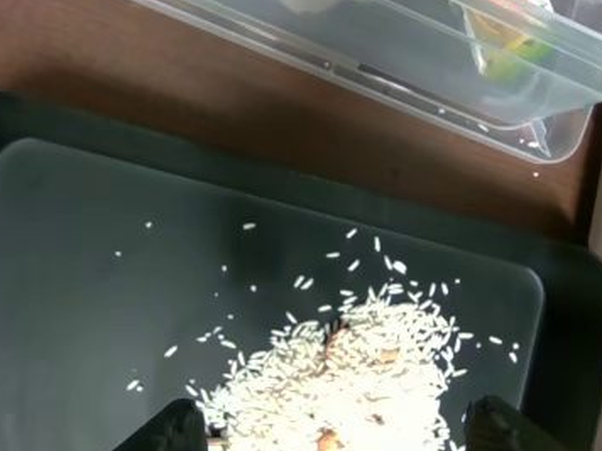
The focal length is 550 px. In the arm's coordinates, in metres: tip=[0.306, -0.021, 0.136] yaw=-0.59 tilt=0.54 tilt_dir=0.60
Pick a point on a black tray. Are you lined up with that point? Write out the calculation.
Black tray: pixel (16, 318)
Spot straight below the gripper: (255, 324)
Error right in the picture ≈ -0.095 m
Error up in the picture ≈ 0.003 m
Picture right, in the arm's axes = (cos(yaw), sin(yaw)) = (cos(-0.59), sin(-0.59)) = (0.831, -0.556)
Picture up, in the arm's axes = (-sin(yaw), cos(yaw)) = (0.556, 0.831)
Move = error right * picture right + error up * picture up = -0.095 * (0.831, -0.556) + 0.003 * (0.556, 0.831) = (-0.077, 0.055) m
Goal = tip + move = (0.306, -0.021) + (-0.077, 0.055) = (0.229, 0.034) m
Distance to move = sqrt((-0.077)^2 + 0.055^2) = 0.095 m
Lined up (within 0.02 m)? 0.095 >= 0.02, so no
